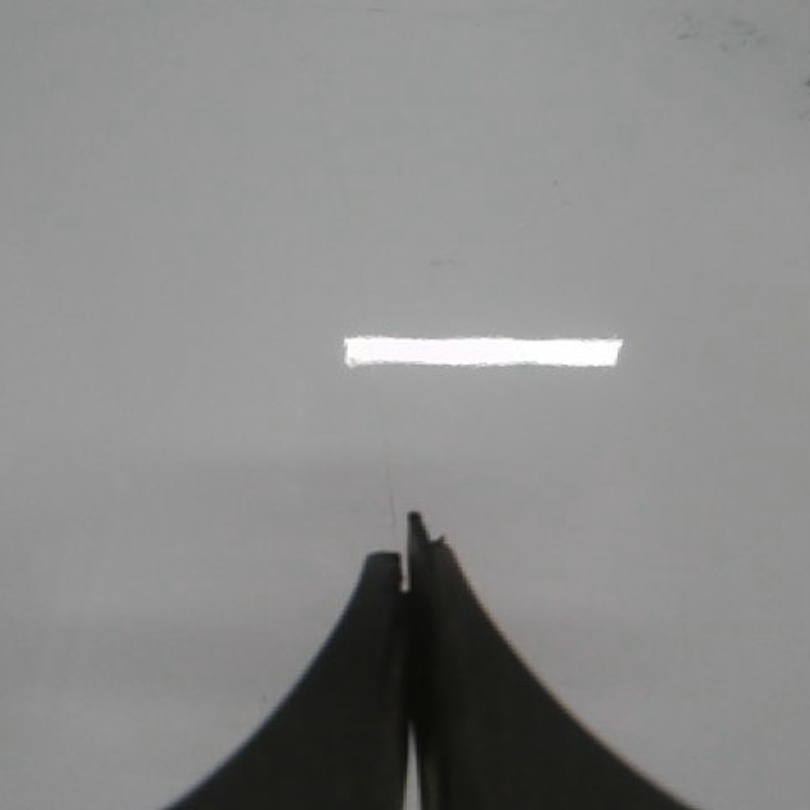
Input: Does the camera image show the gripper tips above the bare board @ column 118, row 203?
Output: no
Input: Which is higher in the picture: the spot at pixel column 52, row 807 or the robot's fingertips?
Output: the robot's fingertips
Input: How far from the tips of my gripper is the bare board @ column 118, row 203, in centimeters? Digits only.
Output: 24.9
